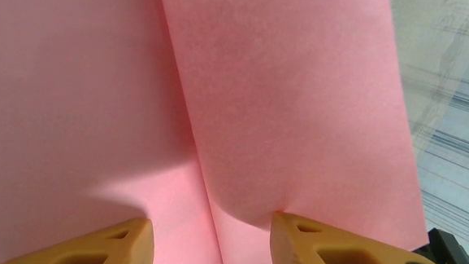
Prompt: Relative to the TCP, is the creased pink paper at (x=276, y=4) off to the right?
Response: yes

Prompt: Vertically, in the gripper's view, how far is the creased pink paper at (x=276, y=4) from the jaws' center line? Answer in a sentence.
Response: In the gripper frame, the vertical correction needed to align with the creased pink paper at (x=276, y=4) is 6.2cm up.

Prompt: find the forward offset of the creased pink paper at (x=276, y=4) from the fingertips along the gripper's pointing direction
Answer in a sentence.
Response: The axial distance from the jaws to the creased pink paper at (x=276, y=4) is 0.9cm.

